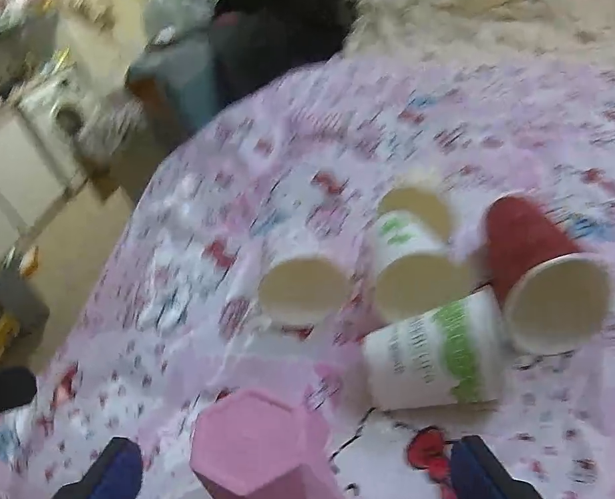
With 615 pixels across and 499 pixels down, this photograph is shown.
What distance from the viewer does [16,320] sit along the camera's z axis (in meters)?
1.263

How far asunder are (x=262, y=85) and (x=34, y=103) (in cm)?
228.8

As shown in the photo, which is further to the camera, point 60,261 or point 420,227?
point 60,261

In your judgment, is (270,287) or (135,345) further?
(135,345)

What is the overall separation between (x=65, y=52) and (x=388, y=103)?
2951mm

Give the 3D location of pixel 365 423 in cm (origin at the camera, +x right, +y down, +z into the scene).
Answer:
(3.9, 11.4, 25.3)

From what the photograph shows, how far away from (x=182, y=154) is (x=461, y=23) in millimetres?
1025

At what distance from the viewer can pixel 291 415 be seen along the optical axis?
0.511 ft

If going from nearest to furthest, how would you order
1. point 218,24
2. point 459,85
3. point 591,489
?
point 591,489 → point 459,85 → point 218,24

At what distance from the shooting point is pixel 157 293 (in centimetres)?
39.6

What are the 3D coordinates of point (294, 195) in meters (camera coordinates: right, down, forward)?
(-0.015, -0.065, 0.489)

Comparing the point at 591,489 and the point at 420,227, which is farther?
the point at 420,227

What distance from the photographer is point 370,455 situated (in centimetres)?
22.7

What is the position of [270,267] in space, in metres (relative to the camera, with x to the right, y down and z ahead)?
(-0.027, 0.013, 0.302)

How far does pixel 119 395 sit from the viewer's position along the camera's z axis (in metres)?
0.306

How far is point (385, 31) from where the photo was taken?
1133 millimetres

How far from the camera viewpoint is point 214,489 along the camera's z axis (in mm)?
139

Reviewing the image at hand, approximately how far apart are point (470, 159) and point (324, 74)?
384mm

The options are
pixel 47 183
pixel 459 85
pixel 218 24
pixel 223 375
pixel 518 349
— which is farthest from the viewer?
pixel 47 183

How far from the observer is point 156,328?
0.358 m

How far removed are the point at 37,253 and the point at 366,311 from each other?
2.264 meters

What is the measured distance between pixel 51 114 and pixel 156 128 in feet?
7.815

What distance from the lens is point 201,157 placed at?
23.11 inches
